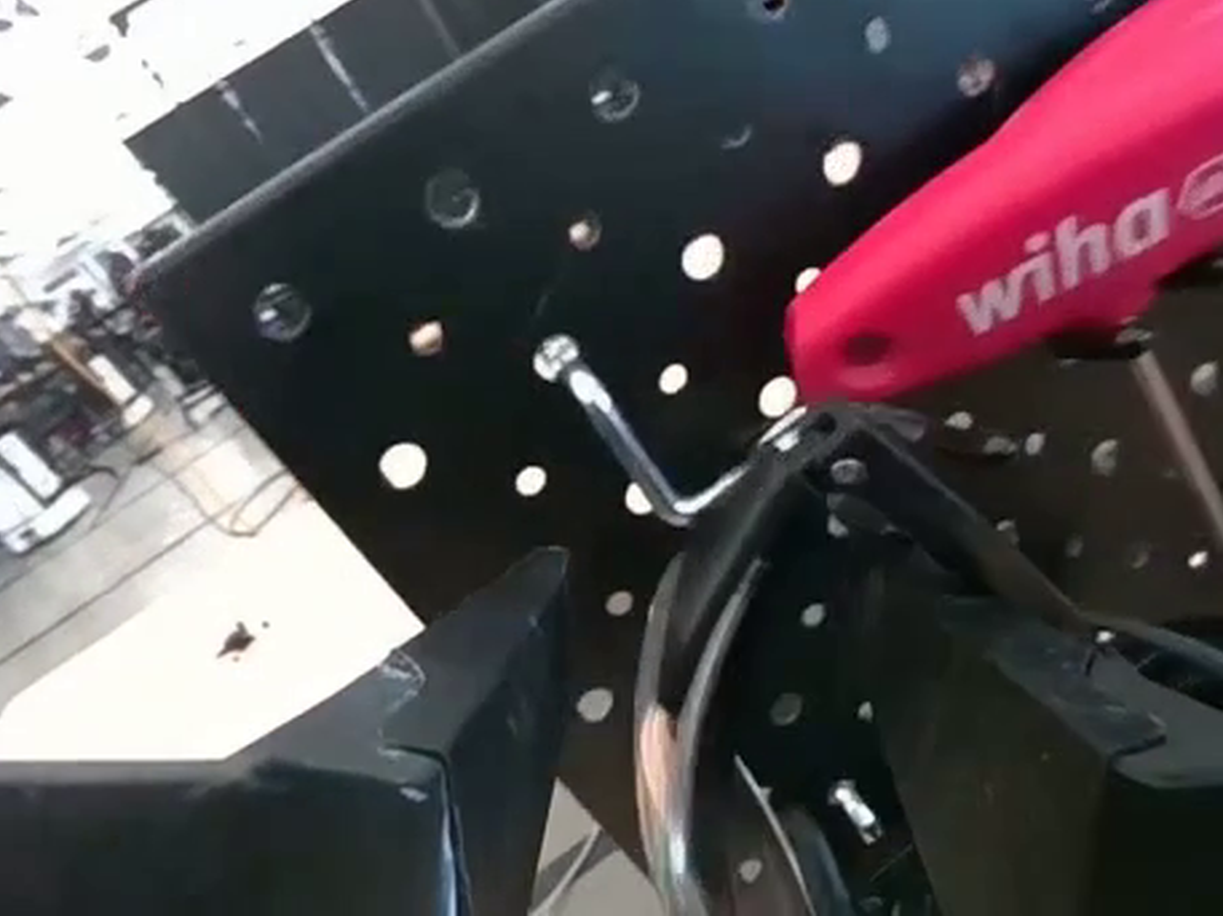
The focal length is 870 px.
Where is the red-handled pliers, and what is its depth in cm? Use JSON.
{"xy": [1119, 180], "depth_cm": 10.1}
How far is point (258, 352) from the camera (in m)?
0.11
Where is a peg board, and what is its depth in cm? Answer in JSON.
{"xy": [582, 137], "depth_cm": 11.7}
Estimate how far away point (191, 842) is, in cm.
3.6
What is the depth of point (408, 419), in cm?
11.9
